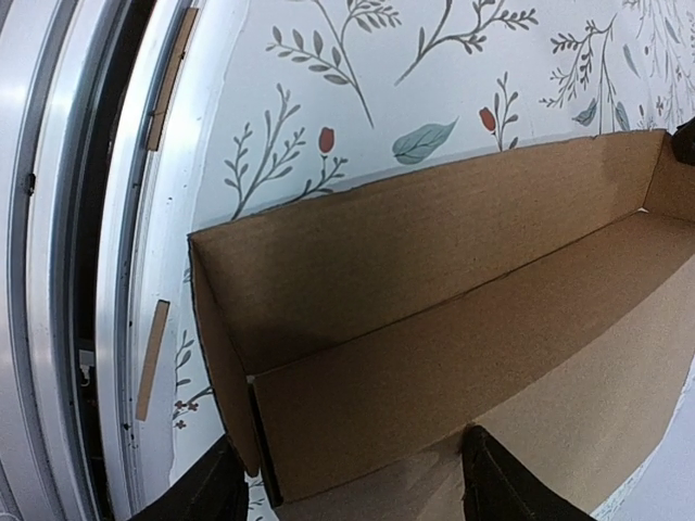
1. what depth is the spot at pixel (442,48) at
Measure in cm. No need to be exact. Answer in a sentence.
From where the picture was taken, the spot at pixel (442,48) is about 12 cm away.
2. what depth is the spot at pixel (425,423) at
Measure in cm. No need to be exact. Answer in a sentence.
From where the picture was taken, the spot at pixel (425,423) is about 10 cm away.
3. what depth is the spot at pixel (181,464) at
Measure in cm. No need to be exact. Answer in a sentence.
From where the picture was taken, the spot at pixel (181,464) is about 13 cm away.
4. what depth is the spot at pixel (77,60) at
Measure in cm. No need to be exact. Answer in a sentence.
From where the picture was taken, the spot at pixel (77,60) is about 8 cm away.
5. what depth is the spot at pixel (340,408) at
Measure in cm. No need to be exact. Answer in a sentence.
From where the picture was taken, the spot at pixel (340,408) is about 11 cm away.
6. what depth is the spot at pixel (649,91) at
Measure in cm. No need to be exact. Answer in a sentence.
From where the picture was taken, the spot at pixel (649,91) is about 18 cm away.
